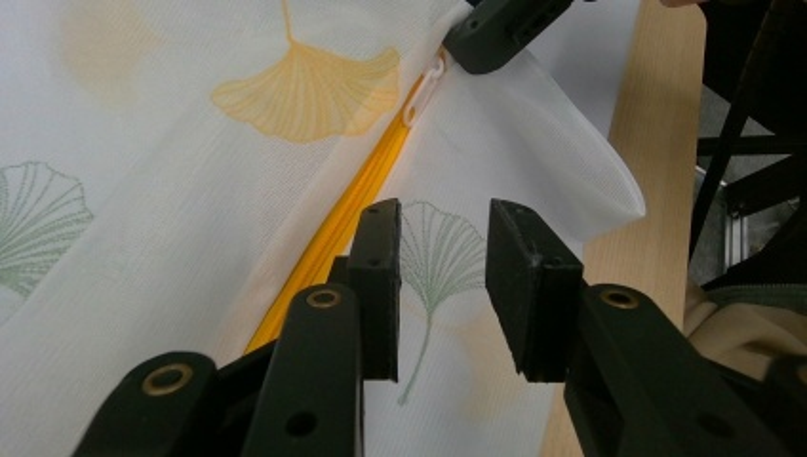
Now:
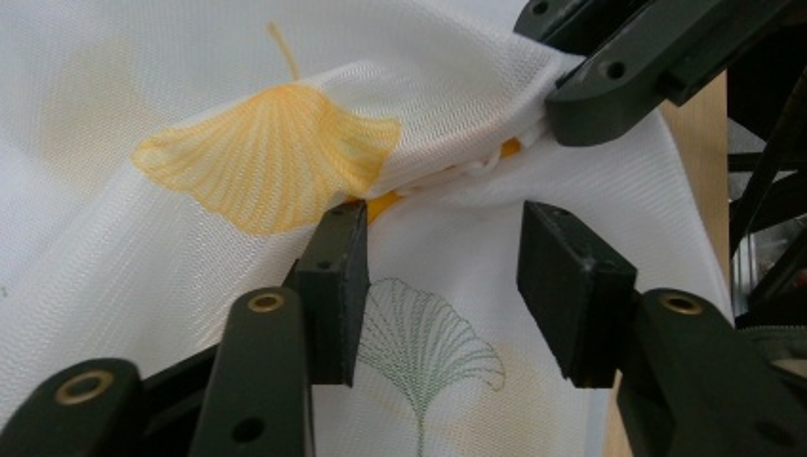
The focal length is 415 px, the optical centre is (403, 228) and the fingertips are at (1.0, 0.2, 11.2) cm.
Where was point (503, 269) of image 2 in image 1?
[484, 186]
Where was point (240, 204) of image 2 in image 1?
[289, 127]
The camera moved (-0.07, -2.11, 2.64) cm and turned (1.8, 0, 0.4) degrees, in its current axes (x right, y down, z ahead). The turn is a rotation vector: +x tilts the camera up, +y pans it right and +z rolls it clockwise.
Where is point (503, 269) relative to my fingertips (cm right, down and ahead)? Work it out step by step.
In image 1: (484, 186)
Lens distortion: small
Corrected for the turn = (484, 186) rotated by (-1.8, 0, -0.4) degrees = (484, 199)
Parallax in y = 199 − 269 = -70 px
Pixels from centre = 199 − 228 = -29 px
Depth = (focal length × move down − pixels from centre × move ahead) / parallax = (415 × (-2.11) − (-29) × 2.64) / (-70) = (-875.65 − (-76.56)) / (-70) = -799.09 / (-70) = 11.4 cm
Right of the camera = (x − centre x) × depth / focal length = (503 − 403) × 11.4 / 415 = 2.7 cm
Down from the camera = (y − centre y) × depth / focal length = (269 − 228) × 11.4 / 415 = 1.1 cm
Offset = (right, down, depth) − fingertips = (2.7, 1.1, 11.4) − (1.0, 0.2, 11.2) = (1.7, 0.9, 0.2) cm
Between the fingers? yes
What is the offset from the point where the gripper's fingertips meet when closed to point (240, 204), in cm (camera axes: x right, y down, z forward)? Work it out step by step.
In image 1: (289, 127)
Lens distortion: small
Corrected for the turn = (289, 127) rotated by (-1.8, 0, -0.4) degrees = (289, 141)
Parallax in y = 141 − 204 = -63 px
Pixels from centre = 141 − 228 = -87 px
Depth = (focal length × move down − pixels from centre × move ahead) / parallax = (415 × (-2.11) − (-87) × 2.64) / (-63) = (-875.65 − (-229.68)) / (-63) = -645.97 / (-63) = 10.3 cm
Right of the camera = (x − centre x) × depth / focal length = (240 − 403) × 10.3 / 415 = -4.0 cm
Down from the camera = (y − centre y) × depth / focal length = (204 − 228) × 10.3 / 415 = -0.6 cm
Offset = (right, down, depth) − fingertips = (-4.0, -0.6, 10.3) − (1.0, 0.2, 11.2) = (-5.0, -0.8, -0.9) cm
Between the fingers? no
